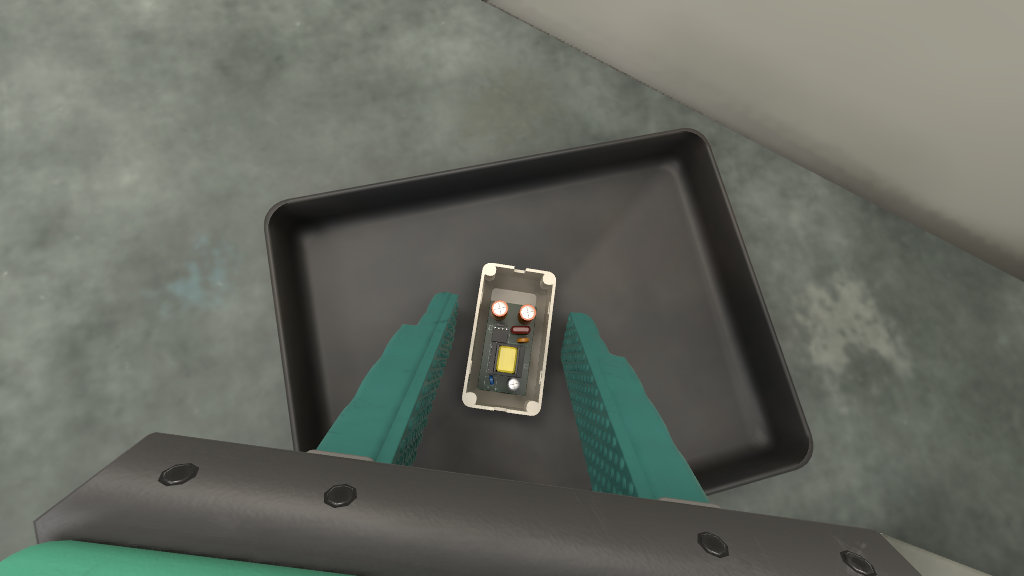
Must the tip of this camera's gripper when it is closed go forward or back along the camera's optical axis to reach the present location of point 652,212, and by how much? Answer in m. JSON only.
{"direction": "forward", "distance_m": 0.033}

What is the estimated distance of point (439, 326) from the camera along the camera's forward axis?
16.3 centimetres

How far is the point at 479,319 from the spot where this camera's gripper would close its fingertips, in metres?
0.02

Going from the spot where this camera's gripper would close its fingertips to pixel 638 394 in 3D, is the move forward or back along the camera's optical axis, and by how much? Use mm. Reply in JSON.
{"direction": "back", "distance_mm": 72}

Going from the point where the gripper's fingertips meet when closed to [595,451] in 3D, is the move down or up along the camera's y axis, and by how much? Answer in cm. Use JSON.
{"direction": "down", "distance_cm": 3.0}

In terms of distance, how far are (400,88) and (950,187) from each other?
316 mm

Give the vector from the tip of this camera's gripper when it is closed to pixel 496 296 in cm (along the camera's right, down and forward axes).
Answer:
(-0.7, -1.4, 1.4)

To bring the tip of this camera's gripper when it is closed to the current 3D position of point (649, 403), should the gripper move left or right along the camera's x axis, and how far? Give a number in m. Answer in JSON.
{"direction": "right", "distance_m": 0.042}

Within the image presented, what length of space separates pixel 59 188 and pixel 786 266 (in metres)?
0.39

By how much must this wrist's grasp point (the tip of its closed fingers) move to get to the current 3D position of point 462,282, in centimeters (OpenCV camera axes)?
(-2.5, -2.1, 1.7)

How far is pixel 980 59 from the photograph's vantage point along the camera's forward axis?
18.5 centimetres

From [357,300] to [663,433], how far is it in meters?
0.16

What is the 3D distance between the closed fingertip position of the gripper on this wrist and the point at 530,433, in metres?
0.05

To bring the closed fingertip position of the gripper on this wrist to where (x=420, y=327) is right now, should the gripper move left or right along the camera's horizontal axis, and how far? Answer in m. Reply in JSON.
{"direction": "left", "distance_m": 0.033}

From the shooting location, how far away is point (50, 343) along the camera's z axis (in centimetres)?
20.6

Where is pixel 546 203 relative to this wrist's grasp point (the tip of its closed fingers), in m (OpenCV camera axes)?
(0.019, -0.064, 0.029)

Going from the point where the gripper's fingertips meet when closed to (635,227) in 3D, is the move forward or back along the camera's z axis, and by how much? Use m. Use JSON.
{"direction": "forward", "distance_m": 0.030}

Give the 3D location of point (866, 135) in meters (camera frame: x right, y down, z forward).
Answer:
(0.197, -0.085, 0.242)

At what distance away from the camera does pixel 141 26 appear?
0.798ft

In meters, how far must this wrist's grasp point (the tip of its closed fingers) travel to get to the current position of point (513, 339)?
0.01
